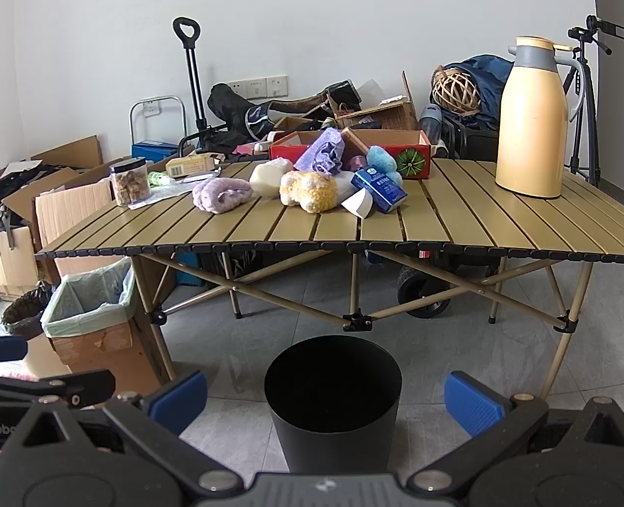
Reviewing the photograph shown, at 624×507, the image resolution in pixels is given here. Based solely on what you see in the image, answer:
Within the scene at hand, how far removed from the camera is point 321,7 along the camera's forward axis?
4.114ft

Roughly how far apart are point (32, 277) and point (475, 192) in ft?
5.442

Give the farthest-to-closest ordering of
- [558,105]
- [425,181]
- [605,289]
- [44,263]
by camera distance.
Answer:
[44,263], [605,289], [425,181], [558,105]

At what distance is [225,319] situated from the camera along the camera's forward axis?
119.4cm

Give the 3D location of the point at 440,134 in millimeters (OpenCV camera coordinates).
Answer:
(389, -375, 1036)

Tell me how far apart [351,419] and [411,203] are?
472 millimetres

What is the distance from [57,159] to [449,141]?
1927mm

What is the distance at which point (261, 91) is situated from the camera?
4.734 feet

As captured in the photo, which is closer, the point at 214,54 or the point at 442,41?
the point at 442,41

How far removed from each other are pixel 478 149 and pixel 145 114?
4.723ft

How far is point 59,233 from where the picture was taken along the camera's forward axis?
108.1 cm

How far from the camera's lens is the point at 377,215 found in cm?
53.9

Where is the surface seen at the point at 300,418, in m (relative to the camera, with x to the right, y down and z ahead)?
(-0.025, 0.333, 0.687)

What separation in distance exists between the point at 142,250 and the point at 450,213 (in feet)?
1.561

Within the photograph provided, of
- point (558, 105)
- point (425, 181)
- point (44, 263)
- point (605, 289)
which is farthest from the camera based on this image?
point (44, 263)

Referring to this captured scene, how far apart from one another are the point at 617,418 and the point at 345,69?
1.527m

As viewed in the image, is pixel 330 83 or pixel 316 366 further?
pixel 330 83

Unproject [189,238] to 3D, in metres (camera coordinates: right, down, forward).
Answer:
(-0.184, -0.024, 0.525)

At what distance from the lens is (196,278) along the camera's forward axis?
138.2 cm

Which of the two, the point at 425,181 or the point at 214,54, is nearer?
the point at 425,181

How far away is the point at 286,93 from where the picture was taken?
1.435 metres

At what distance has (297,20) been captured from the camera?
1292 millimetres

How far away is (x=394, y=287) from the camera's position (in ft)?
4.246
